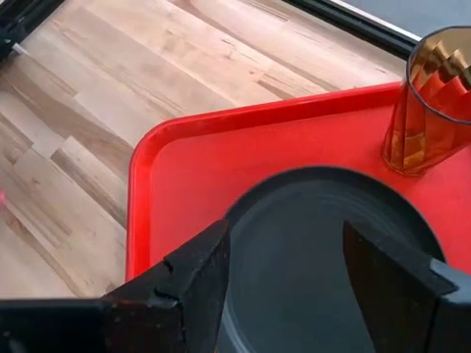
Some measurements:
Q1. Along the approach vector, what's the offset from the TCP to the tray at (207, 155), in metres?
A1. 0.315 m.

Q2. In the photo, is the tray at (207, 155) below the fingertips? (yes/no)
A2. No.

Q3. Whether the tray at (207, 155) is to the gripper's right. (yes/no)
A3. No.

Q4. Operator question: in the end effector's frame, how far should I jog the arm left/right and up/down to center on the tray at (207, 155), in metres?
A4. Left: 0.082 m, down: 0.068 m.

